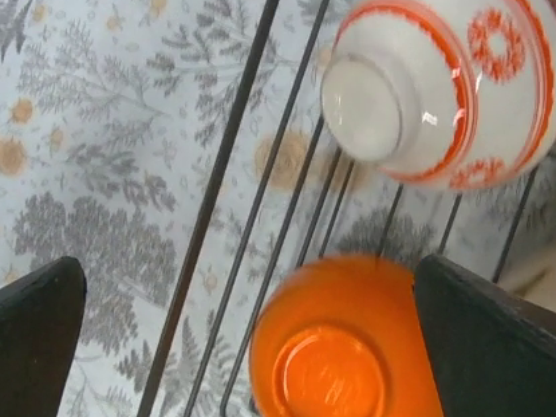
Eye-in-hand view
(1) What's the camera's distance to the surface at x=303, y=10? Report lengths in millimetres.
Solution: 373 millimeters
(2) What's the camera's distance to the surface at x=520, y=109? Report lengths in millimetres.
Solution: 228 millimeters
(3) What's the camera's distance to the surface at x=358, y=8? Report lengths in millimetres.
Solution: 253 millimeters
(4) What's the camera's distance to the surface at x=354, y=256? Report lengths in millimetres.
Solution: 323 millimeters
(5) What's the camera's distance to the surface at x=374, y=374? Report lengths in millimetres.
Solution: 265 millimeters
(6) What's the camera's distance to the surface at x=367, y=181? Report lengths in millimetres.
Solution: 352 millimeters
(7) Estimate depth: the surface at x=272, y=254. Report lengths in millimetres.
Solution: 372 millimeters
(8) The surface at x=520, y=109 is how far from the surface at x=272, y=254? Report lengths in millimetres.
Solution: 186 millimeters
